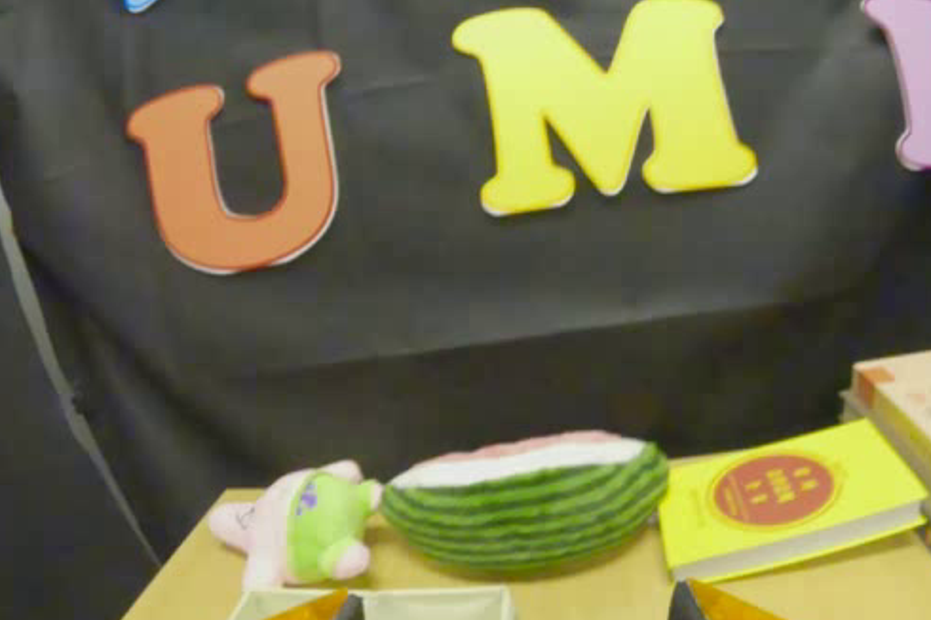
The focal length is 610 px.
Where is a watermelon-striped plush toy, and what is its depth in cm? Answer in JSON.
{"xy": [512, 506], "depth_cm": 54.3}
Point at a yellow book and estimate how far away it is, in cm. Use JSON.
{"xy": [766, 506], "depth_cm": 57.1}
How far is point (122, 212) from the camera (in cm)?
74.5
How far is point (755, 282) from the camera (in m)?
0.730
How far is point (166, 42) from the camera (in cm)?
65.8
